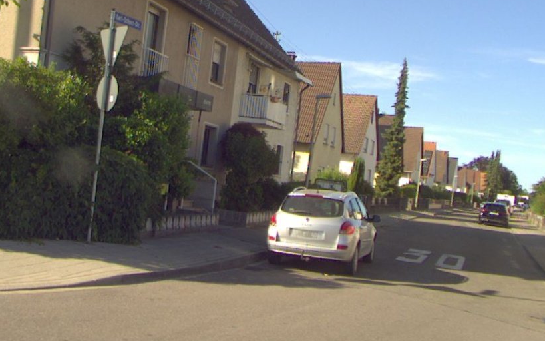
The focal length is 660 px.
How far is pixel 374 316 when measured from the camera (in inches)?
352

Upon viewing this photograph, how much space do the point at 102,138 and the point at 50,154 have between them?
2.41 metres

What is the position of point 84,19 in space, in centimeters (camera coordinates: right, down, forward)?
(-429, -333, 1457)

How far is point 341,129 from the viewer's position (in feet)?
167

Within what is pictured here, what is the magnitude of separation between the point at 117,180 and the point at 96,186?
45cm

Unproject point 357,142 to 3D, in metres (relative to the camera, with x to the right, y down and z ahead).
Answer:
(7.20, -2.31, 60.37)

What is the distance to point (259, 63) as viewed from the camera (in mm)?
25215

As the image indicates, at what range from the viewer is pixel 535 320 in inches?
432

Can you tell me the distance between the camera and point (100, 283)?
27.0 ft

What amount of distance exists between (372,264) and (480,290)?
266 cm

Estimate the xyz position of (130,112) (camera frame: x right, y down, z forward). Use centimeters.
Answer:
(-295, -115, 1338)

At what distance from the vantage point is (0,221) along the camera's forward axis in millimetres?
9434

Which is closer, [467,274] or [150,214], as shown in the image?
[150,214]

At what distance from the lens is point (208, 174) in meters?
18.8

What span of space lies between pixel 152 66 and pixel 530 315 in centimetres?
1082

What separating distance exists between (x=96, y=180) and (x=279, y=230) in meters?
3.72

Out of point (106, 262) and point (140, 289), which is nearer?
point (140, 289)

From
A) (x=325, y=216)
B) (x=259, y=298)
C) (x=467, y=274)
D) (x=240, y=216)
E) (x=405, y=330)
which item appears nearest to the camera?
(x=405, y=330)

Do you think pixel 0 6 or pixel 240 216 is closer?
pixel 0 6

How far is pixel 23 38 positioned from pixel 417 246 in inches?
541

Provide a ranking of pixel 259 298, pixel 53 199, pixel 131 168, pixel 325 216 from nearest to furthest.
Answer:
1. pixel 259 298
2. pixel 53 199
3. pixel 131 168
4. pixel 325 216

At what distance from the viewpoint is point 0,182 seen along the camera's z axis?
9425 mm

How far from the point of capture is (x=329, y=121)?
4712 cm
